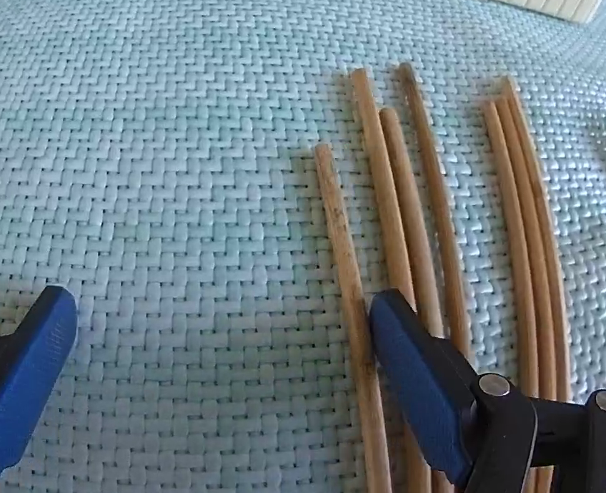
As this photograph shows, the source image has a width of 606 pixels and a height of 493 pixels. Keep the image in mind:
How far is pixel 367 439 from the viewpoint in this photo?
0.113 meters

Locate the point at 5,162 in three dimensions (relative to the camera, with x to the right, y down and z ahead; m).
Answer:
(-0.102, -0.027, 0.126)

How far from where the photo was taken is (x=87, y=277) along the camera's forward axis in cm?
11.7

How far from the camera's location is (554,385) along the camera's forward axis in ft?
0.406

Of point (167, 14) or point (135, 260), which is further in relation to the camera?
point (167, 14)

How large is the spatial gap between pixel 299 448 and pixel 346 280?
50 mm

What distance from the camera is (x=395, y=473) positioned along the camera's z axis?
0.362 ft

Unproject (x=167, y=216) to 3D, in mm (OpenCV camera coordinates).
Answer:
(-41, -9, 130)

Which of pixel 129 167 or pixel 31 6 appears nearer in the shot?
pixel 129 167

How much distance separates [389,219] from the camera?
5.56 inches

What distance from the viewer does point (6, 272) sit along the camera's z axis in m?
0.111

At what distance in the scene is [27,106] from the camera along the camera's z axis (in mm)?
136

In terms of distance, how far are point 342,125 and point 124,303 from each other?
97 millimetres

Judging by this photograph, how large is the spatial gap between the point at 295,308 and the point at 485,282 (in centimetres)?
6.6

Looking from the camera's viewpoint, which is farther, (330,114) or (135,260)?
(330,114)

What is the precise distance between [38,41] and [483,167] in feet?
0.634

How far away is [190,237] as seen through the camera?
0.128 metres
